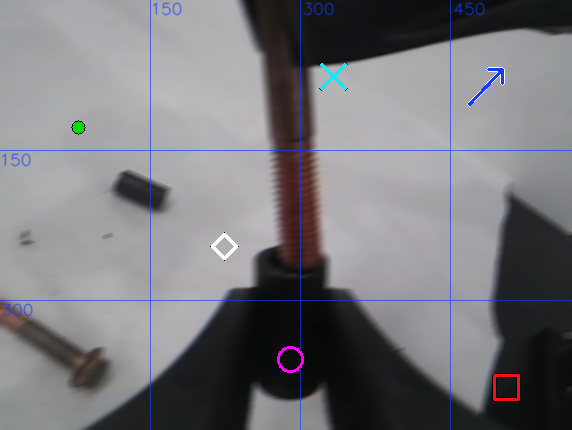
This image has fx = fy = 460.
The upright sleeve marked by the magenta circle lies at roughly 10.7 cm from the camera.
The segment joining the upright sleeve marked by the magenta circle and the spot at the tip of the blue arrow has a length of 57.5 cm.
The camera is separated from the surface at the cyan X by 65.7 cm.
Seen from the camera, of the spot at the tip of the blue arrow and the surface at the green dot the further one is the spot at the tip of the blue arrow.
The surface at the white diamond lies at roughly 33.1 cm from the camera.
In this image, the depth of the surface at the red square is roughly 34.7 cm.
